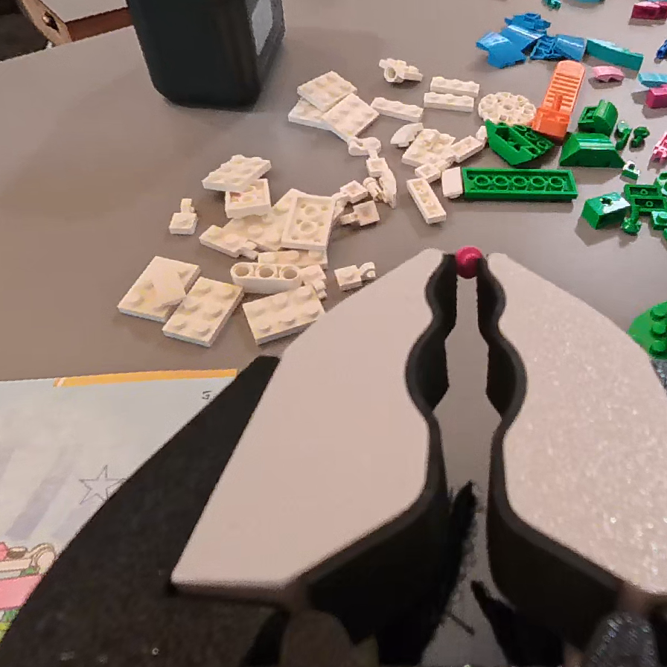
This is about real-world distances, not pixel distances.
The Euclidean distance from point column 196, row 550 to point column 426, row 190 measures 19 cm.
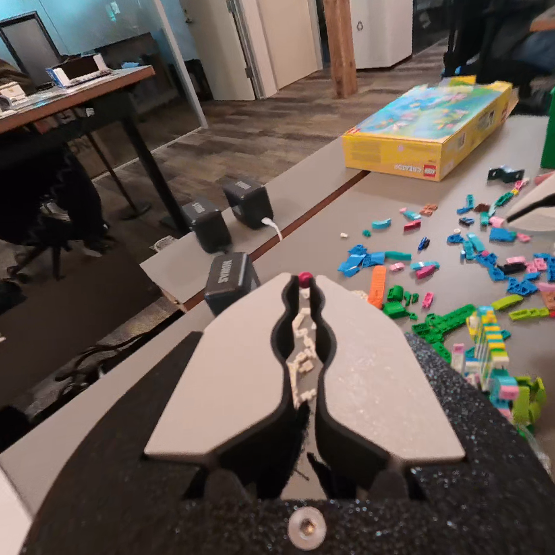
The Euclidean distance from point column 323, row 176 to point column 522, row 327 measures 45 cm.
